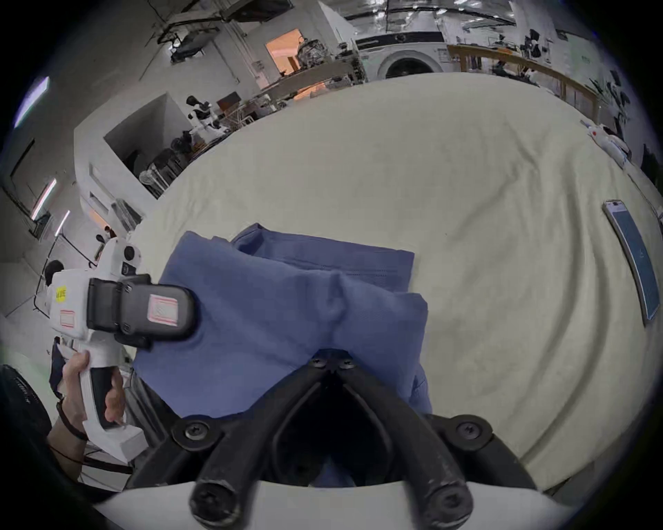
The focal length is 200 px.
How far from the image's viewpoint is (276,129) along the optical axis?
0.476 meters

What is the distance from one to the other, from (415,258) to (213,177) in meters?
0.523

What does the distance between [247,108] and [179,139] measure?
7.224 feet

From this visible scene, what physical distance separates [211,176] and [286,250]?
42.3 centimetres

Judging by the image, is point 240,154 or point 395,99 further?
point 240,154

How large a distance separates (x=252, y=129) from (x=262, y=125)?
2.66 inches

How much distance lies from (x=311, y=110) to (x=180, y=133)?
540.1cm

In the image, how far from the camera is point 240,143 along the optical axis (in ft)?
1.819

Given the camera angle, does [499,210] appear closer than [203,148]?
Yes

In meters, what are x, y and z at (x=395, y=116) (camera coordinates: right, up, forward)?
(0.113, 0.266, 0.273)

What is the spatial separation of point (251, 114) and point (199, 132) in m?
2.332

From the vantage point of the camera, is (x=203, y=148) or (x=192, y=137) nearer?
(x=203, y=148)

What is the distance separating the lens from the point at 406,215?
0.527 feet

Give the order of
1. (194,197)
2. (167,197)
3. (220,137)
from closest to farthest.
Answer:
(194,197), (167,197), (220,137)

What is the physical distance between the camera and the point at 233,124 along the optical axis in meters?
3.233

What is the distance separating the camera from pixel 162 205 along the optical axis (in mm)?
604

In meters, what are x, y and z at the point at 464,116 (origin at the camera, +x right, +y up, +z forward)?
(0.220, 0.247, 0.213)

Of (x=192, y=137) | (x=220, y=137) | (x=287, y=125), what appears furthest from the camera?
(x=192, y=137)

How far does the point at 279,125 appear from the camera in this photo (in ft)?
1.647

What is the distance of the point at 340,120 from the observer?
33.3 cm

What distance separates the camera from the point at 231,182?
1.113ft

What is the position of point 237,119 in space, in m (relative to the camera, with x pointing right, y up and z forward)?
(-2.083, 3.219, 3.219)

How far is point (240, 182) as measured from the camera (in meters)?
0.318
